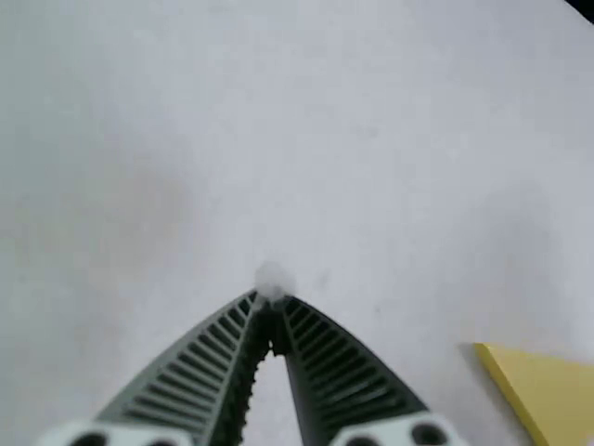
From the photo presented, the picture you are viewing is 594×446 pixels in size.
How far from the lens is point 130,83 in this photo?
0.635 ft

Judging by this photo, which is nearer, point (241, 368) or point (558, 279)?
point (241, 368)

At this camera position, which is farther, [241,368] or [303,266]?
[303,266]

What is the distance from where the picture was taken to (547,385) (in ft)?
0.69

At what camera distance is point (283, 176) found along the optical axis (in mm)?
202

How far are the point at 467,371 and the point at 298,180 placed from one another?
122mm

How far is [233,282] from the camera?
18.5cm

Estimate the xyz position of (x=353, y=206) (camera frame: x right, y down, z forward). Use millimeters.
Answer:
(28, -8, 207)

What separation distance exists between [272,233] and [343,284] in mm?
41

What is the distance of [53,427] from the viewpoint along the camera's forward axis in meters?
0.16

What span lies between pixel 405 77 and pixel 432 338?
0.14 metres

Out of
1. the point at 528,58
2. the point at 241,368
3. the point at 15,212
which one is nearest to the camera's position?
the point at 241,368

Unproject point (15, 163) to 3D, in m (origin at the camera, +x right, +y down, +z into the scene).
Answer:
(-0.117, -0.025, 0.175)

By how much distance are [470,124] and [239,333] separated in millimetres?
190

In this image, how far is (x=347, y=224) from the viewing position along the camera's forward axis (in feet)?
0.67

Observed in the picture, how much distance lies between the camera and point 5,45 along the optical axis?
0.18 metres

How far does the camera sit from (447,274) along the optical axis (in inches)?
8.32

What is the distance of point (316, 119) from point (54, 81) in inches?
4.73

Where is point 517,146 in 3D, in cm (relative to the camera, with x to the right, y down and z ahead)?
(12.6, -4.3, 24.1)

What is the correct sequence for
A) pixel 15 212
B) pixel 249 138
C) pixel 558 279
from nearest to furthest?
pixel 15 212 → pixel 249 138 → pixel 558 279

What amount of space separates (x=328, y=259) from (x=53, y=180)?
124mm

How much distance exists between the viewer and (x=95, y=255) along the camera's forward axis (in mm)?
174

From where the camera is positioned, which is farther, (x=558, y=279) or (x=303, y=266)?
(x=558, y=279)
